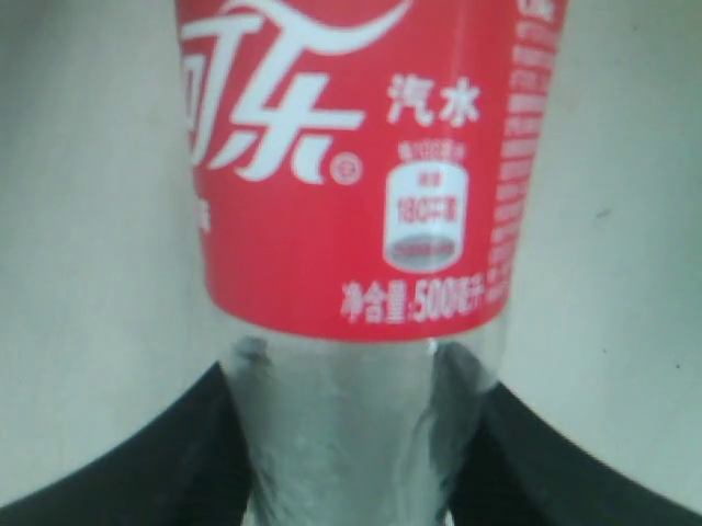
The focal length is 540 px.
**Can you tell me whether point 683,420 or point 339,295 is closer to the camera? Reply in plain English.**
Closer: point 339,295

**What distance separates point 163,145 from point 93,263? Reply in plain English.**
Close to 1.4 inches.

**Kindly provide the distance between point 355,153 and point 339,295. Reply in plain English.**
Estimated: 0.7 inches.

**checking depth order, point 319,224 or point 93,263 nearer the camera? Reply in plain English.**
Point 319,224 sits closer.

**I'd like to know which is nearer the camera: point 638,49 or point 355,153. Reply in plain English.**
Point 355,153 is in front.

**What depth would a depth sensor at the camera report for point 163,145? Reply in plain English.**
It's 5.0 inches away.

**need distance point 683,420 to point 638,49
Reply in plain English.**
Around 3.7 inches.

